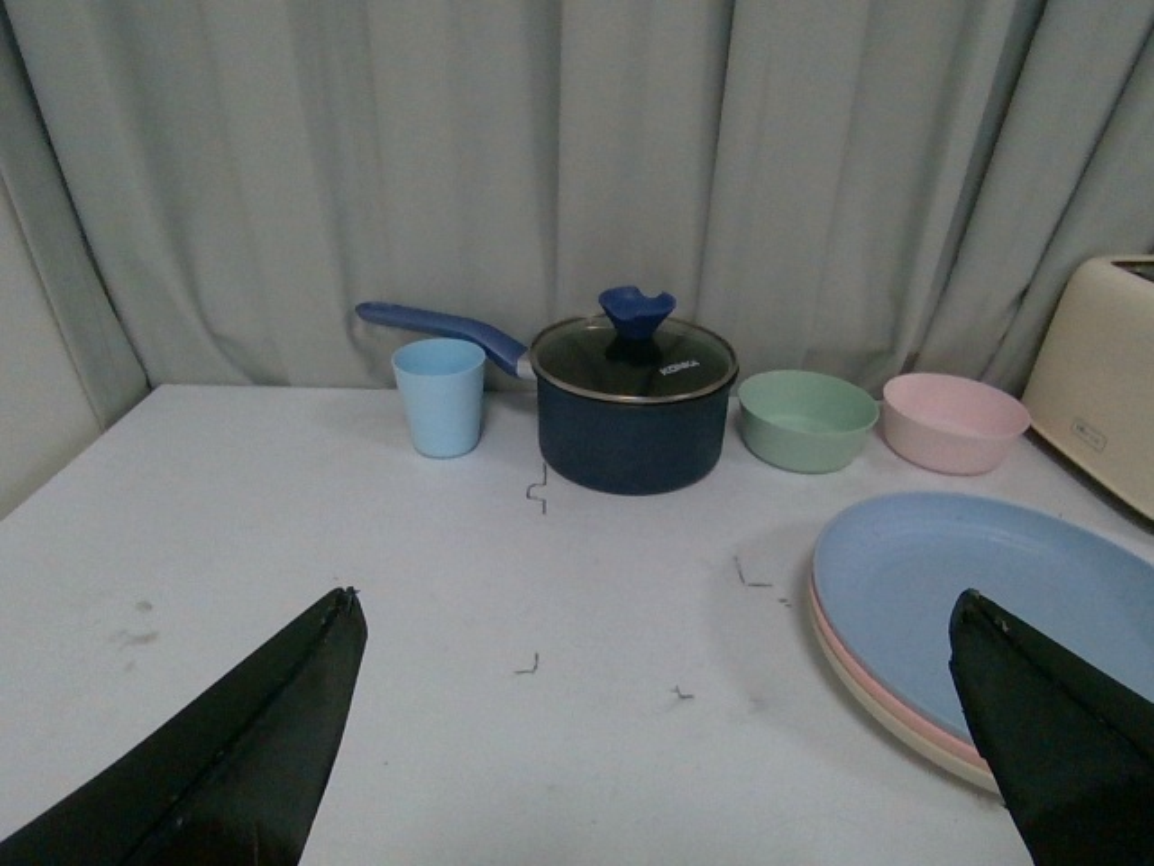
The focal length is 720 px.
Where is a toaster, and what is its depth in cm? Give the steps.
Position in the image: (1088, 397)
Edges: (1088, 260), (1088, 473)
Size in the image = 473 − 260 = 213 px
Physical size ≈ 18.1 cm
Depth = focal length × physical size / size in the image = 720 × 18.1 / 213 = 61.2 cm
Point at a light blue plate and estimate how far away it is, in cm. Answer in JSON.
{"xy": [895, 558], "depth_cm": 49.0}
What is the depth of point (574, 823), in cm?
34.1
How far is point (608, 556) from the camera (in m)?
0.510
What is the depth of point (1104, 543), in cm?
46.8
